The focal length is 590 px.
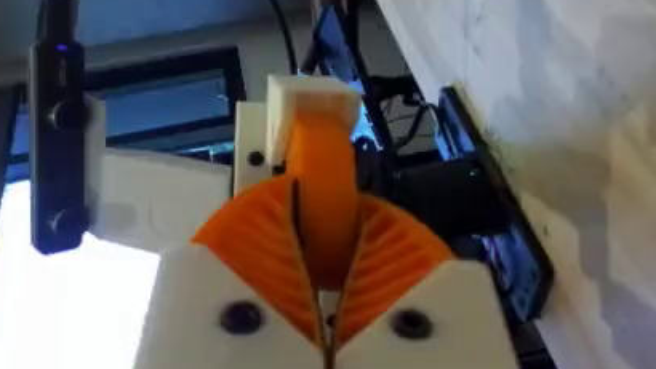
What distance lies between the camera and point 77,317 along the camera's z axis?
8.417 ft

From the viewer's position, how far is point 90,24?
12.200 feet

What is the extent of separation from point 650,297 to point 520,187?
0.137 meters

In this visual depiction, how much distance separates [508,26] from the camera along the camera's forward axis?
38.6 centimetres

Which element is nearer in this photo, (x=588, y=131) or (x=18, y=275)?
(x=588, y=131)

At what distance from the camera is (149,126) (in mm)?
3710

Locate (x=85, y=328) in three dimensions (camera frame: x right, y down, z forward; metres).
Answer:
(-1.053, 0.624, 2.548)

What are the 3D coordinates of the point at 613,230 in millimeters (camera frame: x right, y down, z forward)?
(151, 24, 314)

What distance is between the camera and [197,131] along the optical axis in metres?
3.685

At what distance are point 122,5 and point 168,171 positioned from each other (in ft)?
12.157

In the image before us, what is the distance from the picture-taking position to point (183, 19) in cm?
382.9

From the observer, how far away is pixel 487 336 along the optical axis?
5.26 inches

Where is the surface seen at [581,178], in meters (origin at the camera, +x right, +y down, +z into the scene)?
(0.143, -0.004, 0.334)

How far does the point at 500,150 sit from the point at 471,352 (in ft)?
1.103

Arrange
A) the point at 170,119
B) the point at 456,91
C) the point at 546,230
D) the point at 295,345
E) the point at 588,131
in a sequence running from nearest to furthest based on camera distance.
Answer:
the point at 295,345 → the point at 588,131 → the point at 546,230 → the point at 456,91 → the point at 170,119

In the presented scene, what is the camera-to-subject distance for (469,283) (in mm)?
149

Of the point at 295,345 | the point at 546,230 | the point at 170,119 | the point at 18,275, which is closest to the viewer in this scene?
the point at 295,345

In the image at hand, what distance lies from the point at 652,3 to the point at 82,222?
320mm

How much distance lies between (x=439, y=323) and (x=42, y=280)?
111.59 inches

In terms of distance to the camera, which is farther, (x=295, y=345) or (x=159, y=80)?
(x=159, y=80)

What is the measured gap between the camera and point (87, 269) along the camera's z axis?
2.661 metres

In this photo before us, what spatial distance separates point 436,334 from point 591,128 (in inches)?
8.81

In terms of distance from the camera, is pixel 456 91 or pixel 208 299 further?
pixel 456 91
